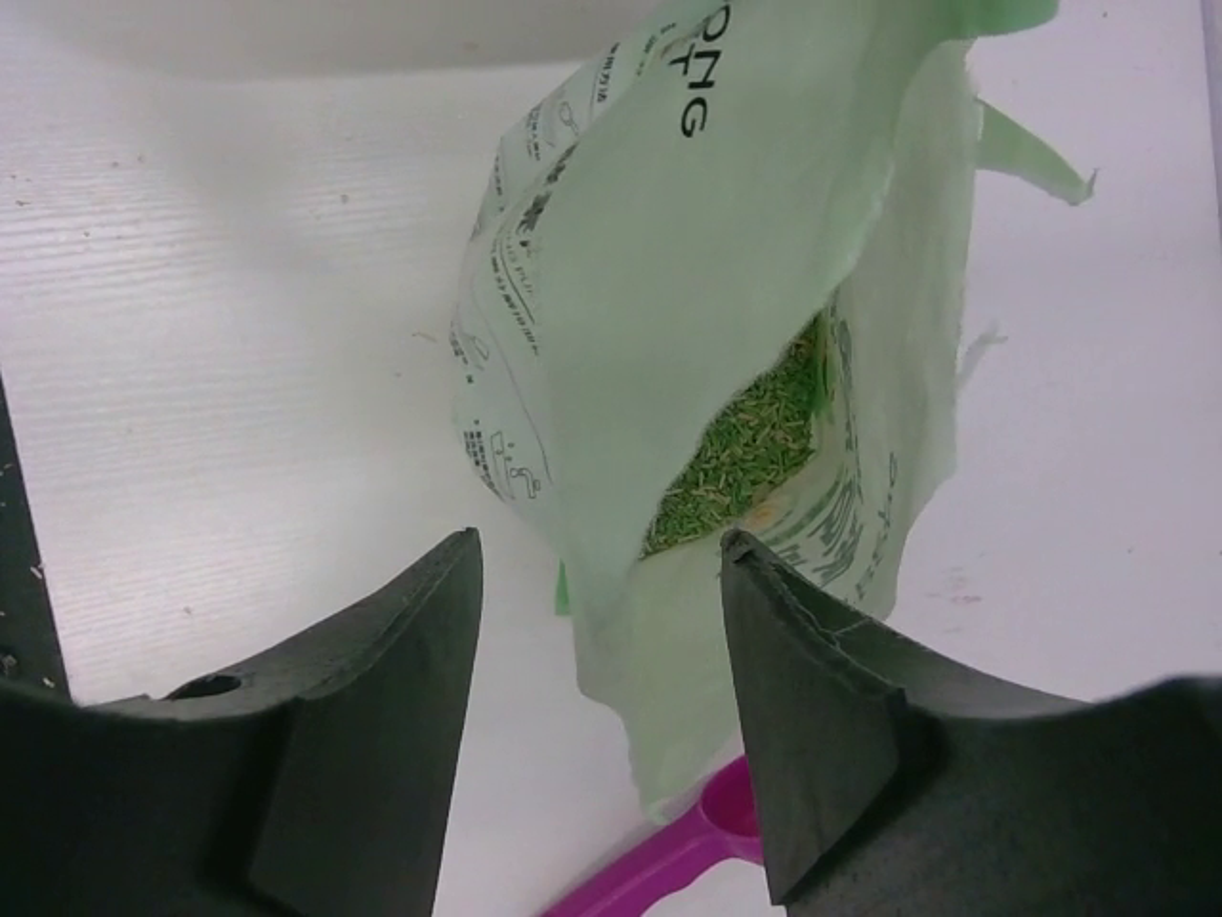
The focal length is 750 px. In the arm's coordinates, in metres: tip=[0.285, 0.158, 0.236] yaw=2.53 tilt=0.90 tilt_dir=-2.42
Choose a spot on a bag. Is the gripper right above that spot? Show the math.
Bag: at (757, 170)
Going straight down, the gripper lands at: (596, 542)
Error right in the picture: about 0.020 m
Error up in the picture: about 0.068 m
Picture right, in the arm's axes = (cos(yaw), sin(yaw)) = (cos(2.53), sin(2.53)) = (-0.819, 0.574)
Picture up, in the arm's axes = (-sin(yaw), cos(yaw)) = (-0.574, -0.819)
Move = error right * picture right + error up * picture up = 0.020 * (-0.819, 0.574) + 0.068 * (-0.574, -0.819) = (-0.055, -0.044) m
New position = tip + move = (0.285, 0.158) + (-0.055, -0.044) = (0.230, 0.114) m
Distance to move = sqrt((-0.055)^2 + (-0.044)^2) = 0.070 m
Lined up (within 0.02 m)? 0.070 >= 0.02, so no
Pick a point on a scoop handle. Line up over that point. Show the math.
Scoop handle: at (676, 854)
Going straight down, the gripper lands at: (596, 542)
Error right in the picture: about 0.095 m
Error up in the picture: about -0.184 m
Picture right, in the arm's axes = (cos(yaw), sin(yaw)) = (cos(2.53), sin(2.53)) = (-0.819, 0.574)
Picture up, in the arm's axes = (-sin(yaw), cos(yaw)) = (-0.574, -0.819)
Move = error right * picture right + error up * picture up = 0.095 * (-0.819, 0.574) + (-0.184) * (-0.574, -0.819) = (0.028, 0.205) m
New position = tip + move = (0.285, 0.158) + (0.028, 0.205) = (0.313, 0.363) m
Distance to move = sqrt(0.028^2 + 0.205^2) = 0.207 m
Lined up before the move (within 0.02 m)? 0.207 >= 0.02, so no
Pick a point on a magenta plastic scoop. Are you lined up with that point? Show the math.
Magenta plastic scoop: at (715, 831)
Going straight down, the gripper lands at: (596, 542)
Error right in the picture: about 0.111 m
Error up in the picture: about -0.171 m
Picture right, in the arm's axes = (cos(yaw), sin(yaw)) = (cos(2.53), sin(2.53)) = (-0.819, 0.574)
Picture up, in the arm's axes = (-sin(yaw), cos(yaw)) = (-0.574, -0.819)
Move = error right * picture right + error up * picture up = 0.111 * (-0.819, 0.574) + (-0.171) * (-0.574, -0.819) = (0.007, 0.204) m
New position = tip + move = (0.285, 0.158) + (0.007, 0.204) = (0.292, 0.362) m
Distance to move = sqrt(0.007^2 + 0.204^2) = 0.204 m
Lined up (within 0.02 m)? 0.204 >= 0.02, so no
